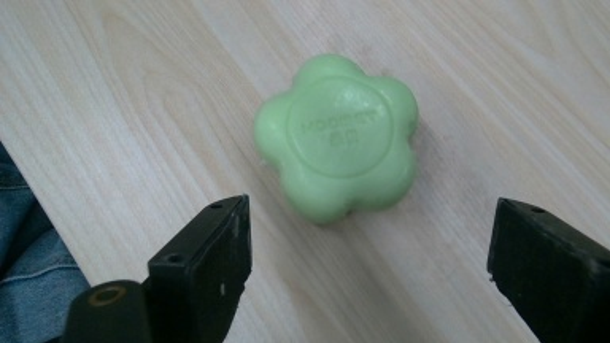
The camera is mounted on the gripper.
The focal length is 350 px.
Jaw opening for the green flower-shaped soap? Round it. ~2 inches
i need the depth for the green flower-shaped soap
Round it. ~5 inches
